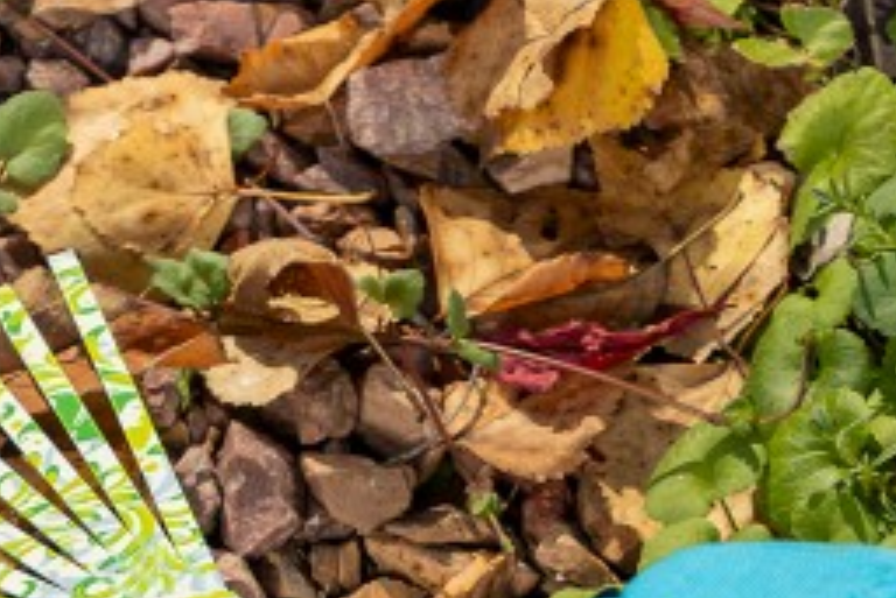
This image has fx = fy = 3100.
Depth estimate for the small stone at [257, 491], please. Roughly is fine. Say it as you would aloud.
Seventy-three centimetres.
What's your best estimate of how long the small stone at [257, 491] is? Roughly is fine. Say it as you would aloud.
Three centimetres.
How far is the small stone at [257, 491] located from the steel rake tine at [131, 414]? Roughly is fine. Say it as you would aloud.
Three centimetres.
